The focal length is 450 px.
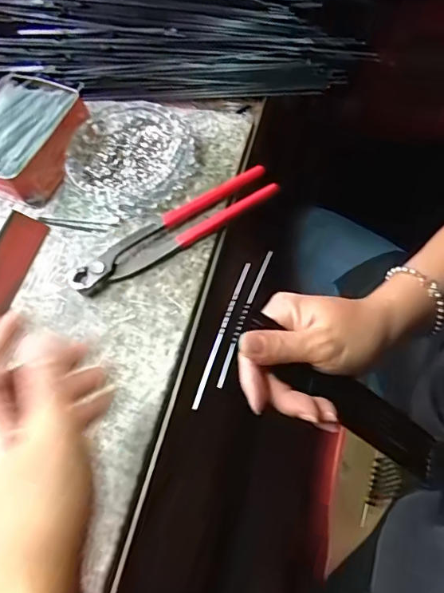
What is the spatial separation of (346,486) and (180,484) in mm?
312

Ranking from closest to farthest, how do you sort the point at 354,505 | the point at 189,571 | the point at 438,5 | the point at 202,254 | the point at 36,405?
the point at 36,405 → the point at 202,254 → the point at 354,505 → the point at 189,571 → the point at 438,5

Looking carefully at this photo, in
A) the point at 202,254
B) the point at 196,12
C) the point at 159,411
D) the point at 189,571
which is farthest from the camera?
the point at 189,571

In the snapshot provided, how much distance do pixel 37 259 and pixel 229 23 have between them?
0.346 meters

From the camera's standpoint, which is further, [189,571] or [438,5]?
[438,5]

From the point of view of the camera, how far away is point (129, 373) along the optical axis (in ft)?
1.220

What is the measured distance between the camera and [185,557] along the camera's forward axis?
29.87 inches

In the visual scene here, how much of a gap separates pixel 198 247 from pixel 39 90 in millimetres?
245

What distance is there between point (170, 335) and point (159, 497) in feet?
1.636

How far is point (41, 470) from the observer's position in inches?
7.89

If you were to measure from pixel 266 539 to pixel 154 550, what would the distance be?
0.179 m

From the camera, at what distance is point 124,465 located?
13.63 inches

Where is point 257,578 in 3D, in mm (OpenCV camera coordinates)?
(57, 431, 756)

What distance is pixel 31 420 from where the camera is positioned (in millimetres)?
213

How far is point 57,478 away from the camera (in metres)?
0.202

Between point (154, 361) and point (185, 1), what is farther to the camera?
point (185, 1)

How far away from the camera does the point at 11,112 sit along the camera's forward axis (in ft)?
1.472

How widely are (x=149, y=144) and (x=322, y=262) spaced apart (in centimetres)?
24.0

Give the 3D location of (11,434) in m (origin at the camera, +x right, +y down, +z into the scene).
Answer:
(-0.090, 0.058, 0.208)

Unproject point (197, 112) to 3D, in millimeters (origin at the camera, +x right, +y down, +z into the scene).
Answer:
(-27, -201, 477)

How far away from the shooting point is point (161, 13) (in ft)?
1.706

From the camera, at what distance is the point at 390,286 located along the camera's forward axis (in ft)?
1.073

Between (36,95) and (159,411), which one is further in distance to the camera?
(36,95)
